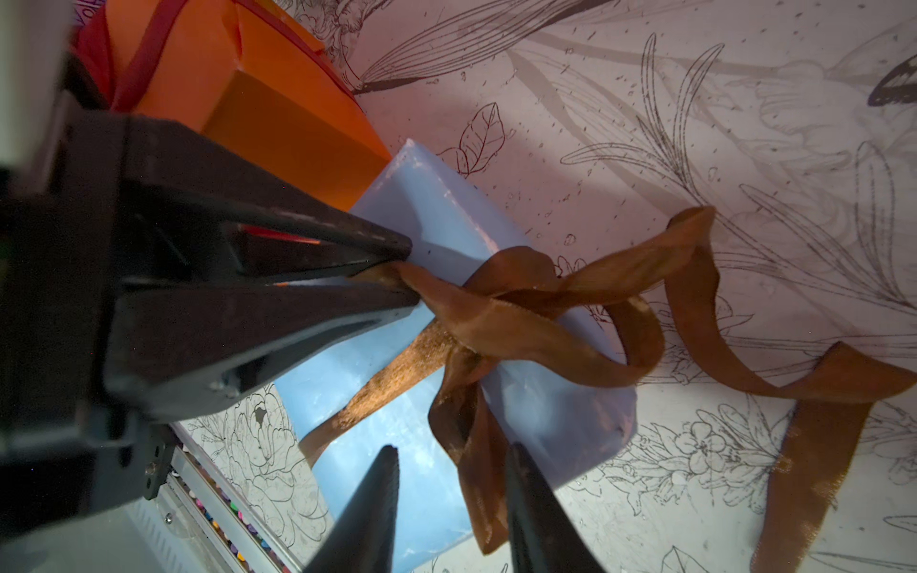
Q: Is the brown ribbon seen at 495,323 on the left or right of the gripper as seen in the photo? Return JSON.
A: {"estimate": "right"}
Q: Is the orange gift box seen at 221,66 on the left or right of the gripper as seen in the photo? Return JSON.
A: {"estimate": "left"}
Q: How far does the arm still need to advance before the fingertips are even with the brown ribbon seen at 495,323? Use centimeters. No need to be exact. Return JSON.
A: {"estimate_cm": 2}
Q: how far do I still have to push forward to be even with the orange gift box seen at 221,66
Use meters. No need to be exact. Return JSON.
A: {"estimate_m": 0.10}
